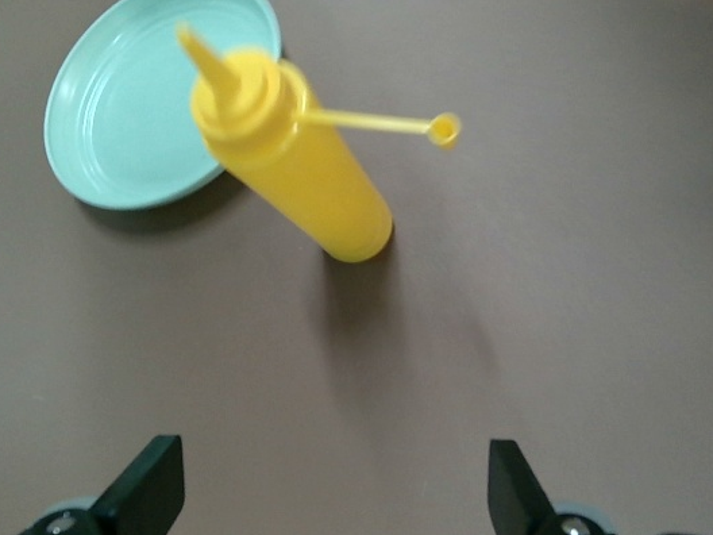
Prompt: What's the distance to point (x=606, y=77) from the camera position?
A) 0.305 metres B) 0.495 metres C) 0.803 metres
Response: A

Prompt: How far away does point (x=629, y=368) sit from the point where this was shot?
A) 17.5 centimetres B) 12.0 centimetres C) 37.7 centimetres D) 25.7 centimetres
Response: D

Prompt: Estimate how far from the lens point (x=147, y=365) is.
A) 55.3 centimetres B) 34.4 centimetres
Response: B

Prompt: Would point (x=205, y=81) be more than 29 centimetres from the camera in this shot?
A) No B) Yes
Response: A

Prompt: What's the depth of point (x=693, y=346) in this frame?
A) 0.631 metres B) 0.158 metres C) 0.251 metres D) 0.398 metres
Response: C

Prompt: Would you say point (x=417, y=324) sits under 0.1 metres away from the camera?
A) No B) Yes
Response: A

